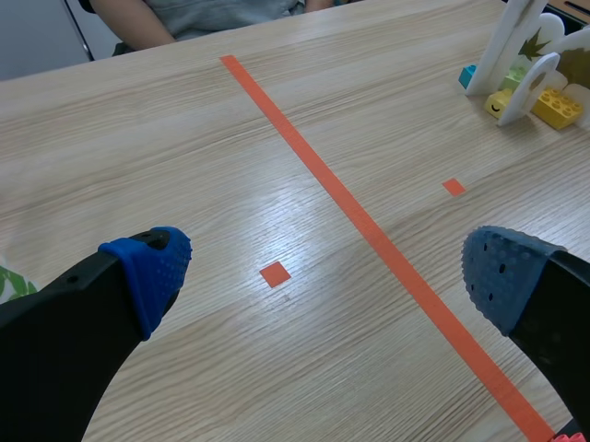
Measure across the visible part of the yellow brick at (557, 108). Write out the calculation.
Real size ≈ 3.7 cm
Opposite edges: (547, 123), (565, 97)
Size in the image = √((565 - 547)² + (123 - 97)²) = 32 px
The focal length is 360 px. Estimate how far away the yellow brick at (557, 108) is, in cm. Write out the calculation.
Depth = focal length × real size / size in the image = 360 × 3.7 / 32 = 41.6 cm
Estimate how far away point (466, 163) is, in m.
0.40
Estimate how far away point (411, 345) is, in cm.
28.3
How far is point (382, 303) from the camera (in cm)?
30.0
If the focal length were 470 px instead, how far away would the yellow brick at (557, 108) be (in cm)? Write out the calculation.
Depth = focal length × real size / size in the image = 470 × 3.7 / 32 = 54.3 cm
